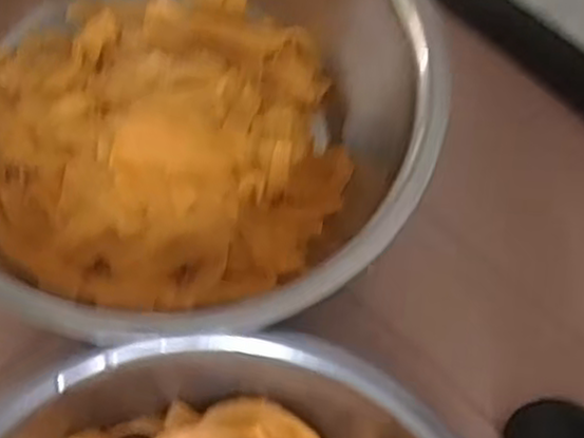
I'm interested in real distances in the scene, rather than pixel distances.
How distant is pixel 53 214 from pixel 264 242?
23.4cm

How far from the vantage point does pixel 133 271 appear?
2.788 ft

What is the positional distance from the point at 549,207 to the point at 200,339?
48.6cm

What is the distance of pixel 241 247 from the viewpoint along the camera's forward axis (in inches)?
34.17

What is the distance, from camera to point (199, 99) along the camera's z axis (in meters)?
0.87

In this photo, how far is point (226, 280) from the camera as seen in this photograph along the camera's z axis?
0.87 m

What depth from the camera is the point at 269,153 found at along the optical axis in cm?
88.6

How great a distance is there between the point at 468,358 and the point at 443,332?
3.9 cm

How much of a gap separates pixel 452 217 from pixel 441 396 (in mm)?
207

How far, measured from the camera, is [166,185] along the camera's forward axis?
0.85m

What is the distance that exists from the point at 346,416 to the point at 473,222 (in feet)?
0.95

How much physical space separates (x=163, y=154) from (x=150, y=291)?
14.9 centimetres

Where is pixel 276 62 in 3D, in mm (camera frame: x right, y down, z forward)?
(-21, -190, 977)

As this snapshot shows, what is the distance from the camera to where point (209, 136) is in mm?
865

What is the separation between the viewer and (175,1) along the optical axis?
0.99 metres

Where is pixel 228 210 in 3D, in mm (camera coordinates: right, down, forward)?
(-69, -9, 860)

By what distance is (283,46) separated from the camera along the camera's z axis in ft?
3.30

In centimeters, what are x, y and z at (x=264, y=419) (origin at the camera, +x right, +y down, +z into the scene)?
(-2.8, 19.8, 79.4)
